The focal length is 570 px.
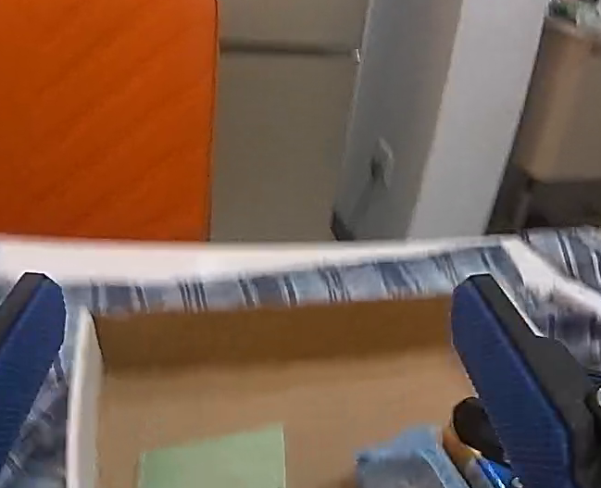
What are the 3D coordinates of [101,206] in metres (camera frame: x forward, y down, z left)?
(0.537, -0.033, 0.195)

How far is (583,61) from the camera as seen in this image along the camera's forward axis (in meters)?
1.23

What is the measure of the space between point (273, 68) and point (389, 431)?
816 millimetres

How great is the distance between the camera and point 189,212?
1.719 ft

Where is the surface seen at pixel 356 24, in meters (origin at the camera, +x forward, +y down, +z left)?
(0.980, -0.396, -0.106)

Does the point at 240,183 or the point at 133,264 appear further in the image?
the point at 240,183

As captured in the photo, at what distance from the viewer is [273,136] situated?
1063 mm

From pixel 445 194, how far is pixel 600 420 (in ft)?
4.40

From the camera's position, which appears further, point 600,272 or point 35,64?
point 35,64

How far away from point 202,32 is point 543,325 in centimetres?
37.8

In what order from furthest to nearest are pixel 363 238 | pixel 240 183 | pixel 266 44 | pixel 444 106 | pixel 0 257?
pixel 363 238
pixel 444 106
pixel 240 183
pixel 266 44
pixel 0 257

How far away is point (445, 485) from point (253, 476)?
0.257 ft

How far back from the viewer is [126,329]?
0.906 ft

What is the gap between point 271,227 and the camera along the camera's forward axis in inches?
46.68

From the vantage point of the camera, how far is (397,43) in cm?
139.5

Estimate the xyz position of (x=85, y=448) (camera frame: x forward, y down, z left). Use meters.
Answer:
(0.218, 0.090, 0.087)

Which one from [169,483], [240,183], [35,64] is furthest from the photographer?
[240,183]

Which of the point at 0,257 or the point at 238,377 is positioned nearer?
the point at 238,377

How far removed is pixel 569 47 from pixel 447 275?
1090 millimetres

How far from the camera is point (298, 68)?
99.7 cm

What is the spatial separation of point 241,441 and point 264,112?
2.814 ft

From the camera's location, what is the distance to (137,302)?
0.34 metres

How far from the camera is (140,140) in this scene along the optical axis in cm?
51.2
